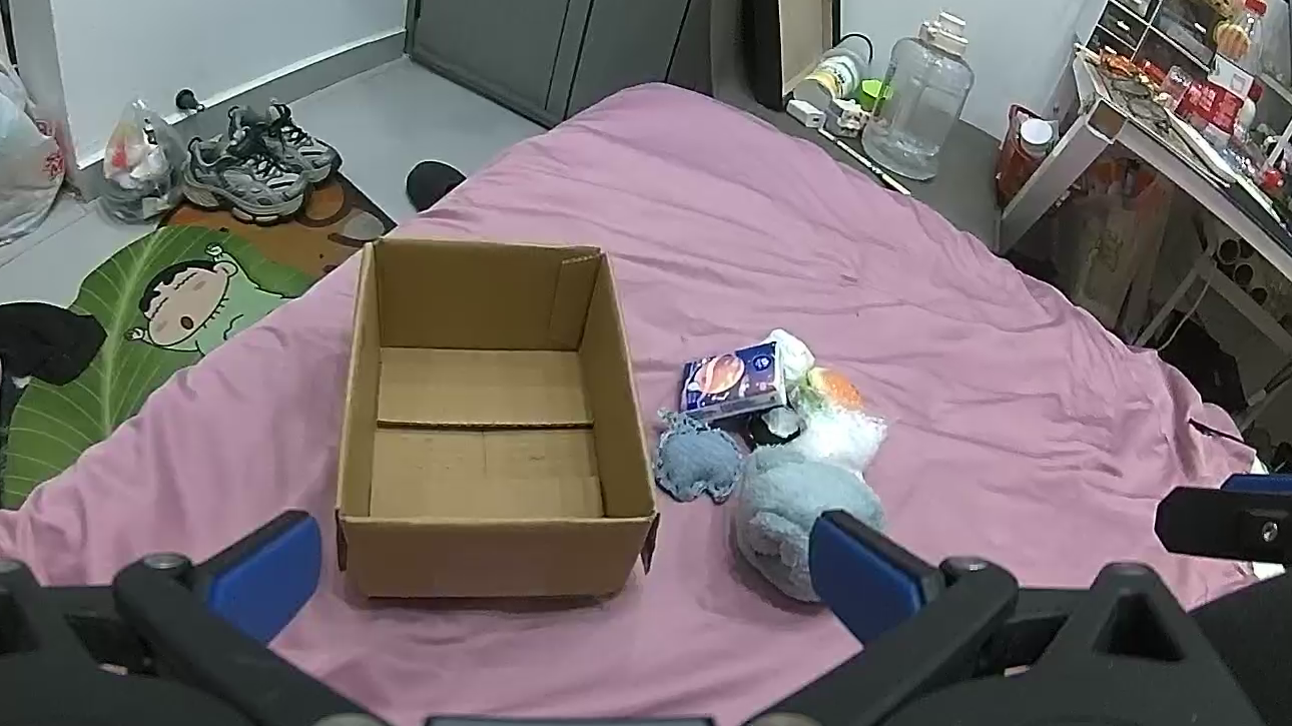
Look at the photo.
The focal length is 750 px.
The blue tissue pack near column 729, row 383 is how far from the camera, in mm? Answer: 513 mm.
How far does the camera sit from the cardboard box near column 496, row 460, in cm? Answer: The camera is 46.5 cm from the cardboard box near column 496, row 460.
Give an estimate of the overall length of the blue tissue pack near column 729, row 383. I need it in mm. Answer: 73 mm or so.
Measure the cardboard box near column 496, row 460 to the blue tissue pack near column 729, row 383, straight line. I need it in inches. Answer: 6.7 in
